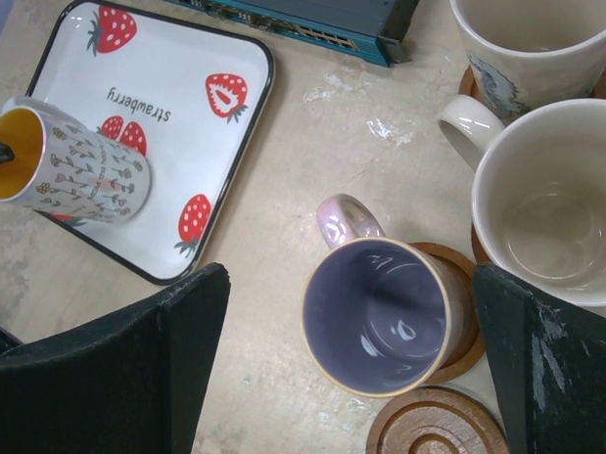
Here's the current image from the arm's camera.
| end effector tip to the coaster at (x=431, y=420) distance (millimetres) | 224 |
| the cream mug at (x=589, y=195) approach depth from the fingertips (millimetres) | 109 |
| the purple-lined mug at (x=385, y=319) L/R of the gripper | right |
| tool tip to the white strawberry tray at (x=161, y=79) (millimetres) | 435 |
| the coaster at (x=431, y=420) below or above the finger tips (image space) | below |
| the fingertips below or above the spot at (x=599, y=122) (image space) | below |
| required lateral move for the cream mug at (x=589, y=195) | right |
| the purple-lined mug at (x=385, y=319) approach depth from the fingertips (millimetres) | 73 |
